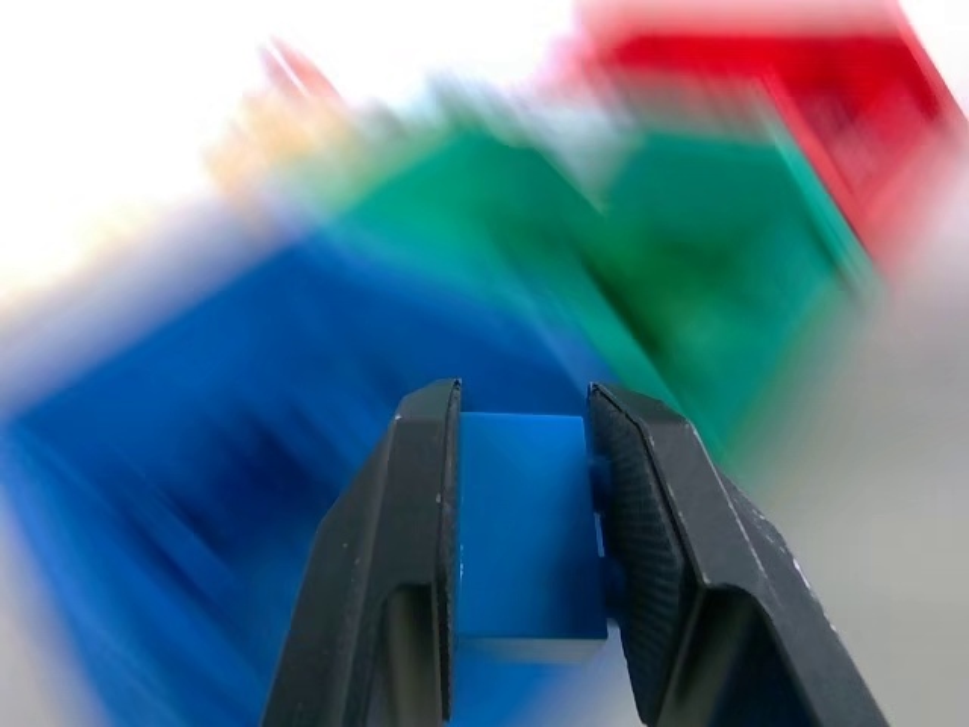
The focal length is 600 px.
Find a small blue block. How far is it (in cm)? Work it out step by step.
Pixel: (521, 532)
Endpoints: (532, 414), (532, 662)
Size in pixels = 662 - 414 = 248 px
Real size ~ 3.5 cm
Distance from the camera = focal length * real size / size in pixels = 600 * 3.5 / 248 = 8.5 cm
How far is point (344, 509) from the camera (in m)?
0.066
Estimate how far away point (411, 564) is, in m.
0.058
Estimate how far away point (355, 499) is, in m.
0.067
